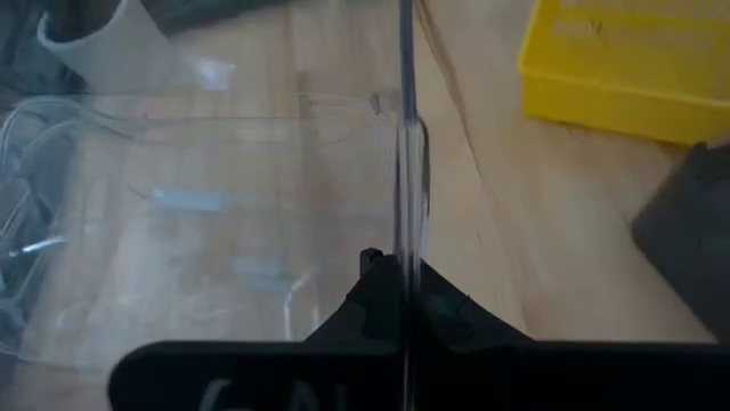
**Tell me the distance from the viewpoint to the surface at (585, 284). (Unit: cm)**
25.7 centimetres

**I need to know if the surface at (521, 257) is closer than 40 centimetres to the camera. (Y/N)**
Y

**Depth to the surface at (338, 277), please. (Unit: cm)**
28.8 centimetres

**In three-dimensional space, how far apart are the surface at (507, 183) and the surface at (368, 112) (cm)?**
14.4 centimetres

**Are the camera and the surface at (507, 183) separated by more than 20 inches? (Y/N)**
N

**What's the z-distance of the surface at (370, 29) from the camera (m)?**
0.413 metres

